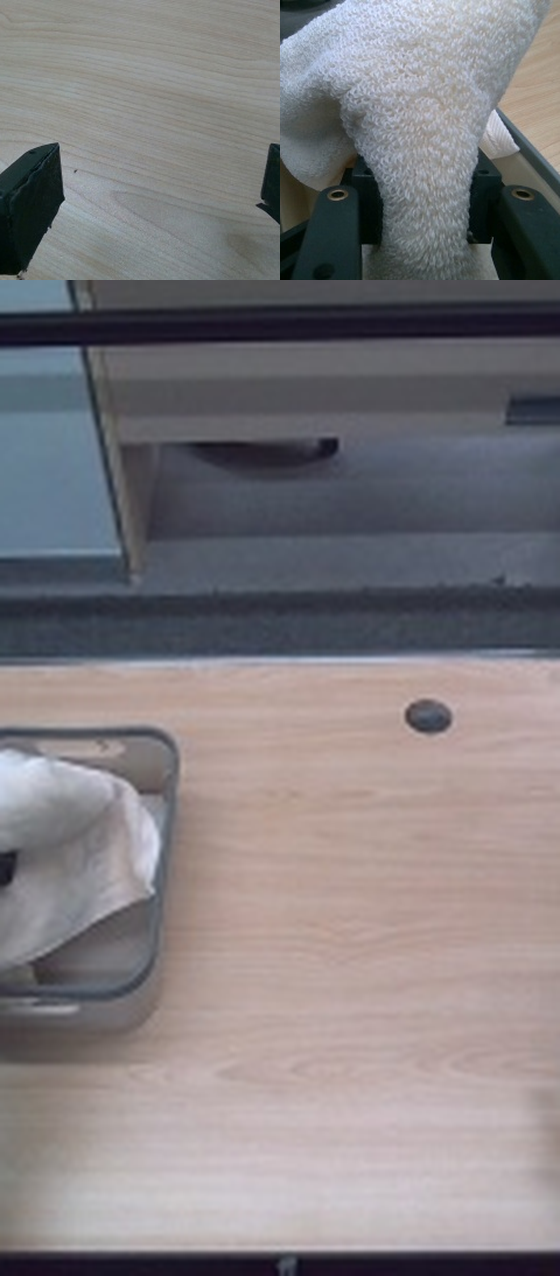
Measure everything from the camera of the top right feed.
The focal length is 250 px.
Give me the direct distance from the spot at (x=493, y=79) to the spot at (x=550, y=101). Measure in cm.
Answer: 31.8 cm
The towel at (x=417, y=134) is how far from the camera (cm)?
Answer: 7.6 cm
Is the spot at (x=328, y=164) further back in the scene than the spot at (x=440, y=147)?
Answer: yes
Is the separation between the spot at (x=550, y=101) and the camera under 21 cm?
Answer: no
